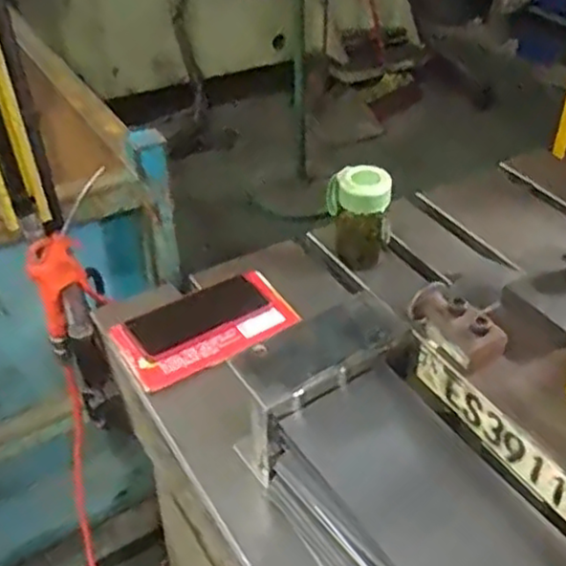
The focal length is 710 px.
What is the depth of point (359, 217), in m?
0.884
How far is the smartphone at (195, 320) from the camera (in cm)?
83.0
